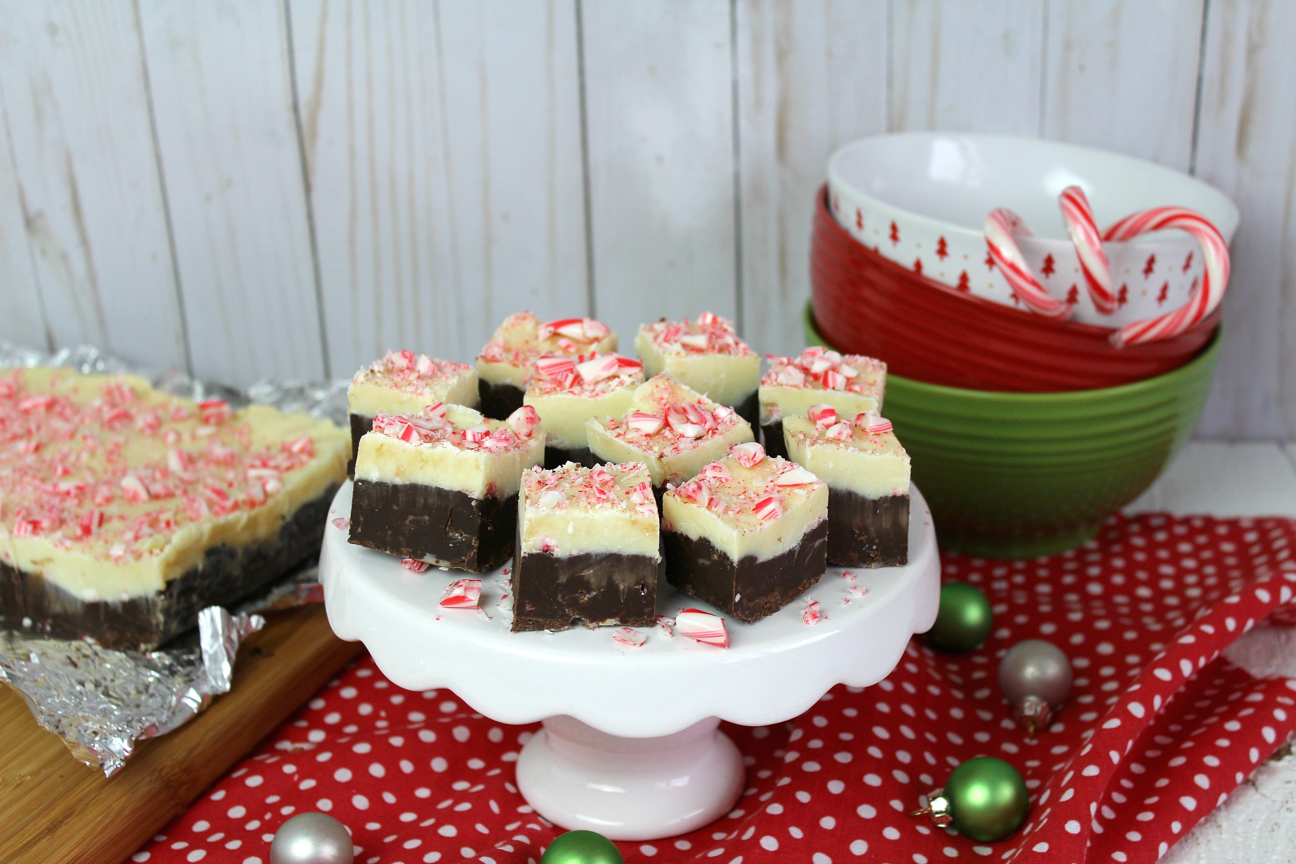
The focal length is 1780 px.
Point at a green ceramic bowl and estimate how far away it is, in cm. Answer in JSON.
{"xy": [1038, 455], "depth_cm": 67.7}
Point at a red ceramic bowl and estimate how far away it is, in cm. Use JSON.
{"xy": [966, 328], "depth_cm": 66.3}
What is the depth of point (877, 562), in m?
0.550
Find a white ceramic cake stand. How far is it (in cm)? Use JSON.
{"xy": [621, 691], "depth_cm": 50.6}
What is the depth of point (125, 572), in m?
0.604
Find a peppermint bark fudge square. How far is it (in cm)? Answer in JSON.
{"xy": [443, 486], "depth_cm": 53.6}
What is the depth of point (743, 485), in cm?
53.1
